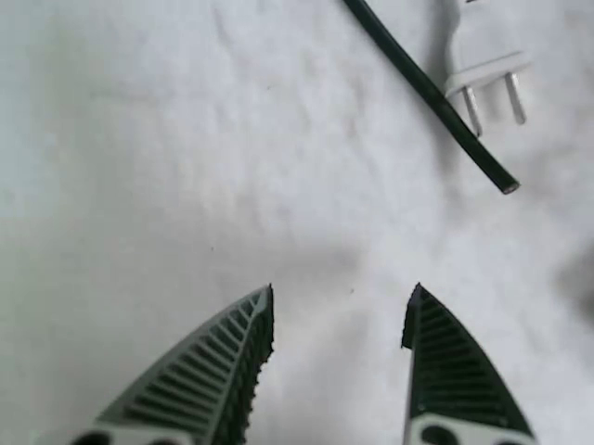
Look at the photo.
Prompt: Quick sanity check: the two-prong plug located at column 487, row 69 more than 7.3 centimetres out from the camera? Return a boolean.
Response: True

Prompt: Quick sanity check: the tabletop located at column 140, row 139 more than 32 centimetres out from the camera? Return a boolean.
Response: False

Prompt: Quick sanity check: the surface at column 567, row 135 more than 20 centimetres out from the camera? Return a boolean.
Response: False

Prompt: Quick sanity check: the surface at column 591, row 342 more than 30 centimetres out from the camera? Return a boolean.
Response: False

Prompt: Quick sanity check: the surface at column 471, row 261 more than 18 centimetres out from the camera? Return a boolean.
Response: False

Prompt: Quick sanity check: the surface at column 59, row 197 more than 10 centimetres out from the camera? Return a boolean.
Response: True

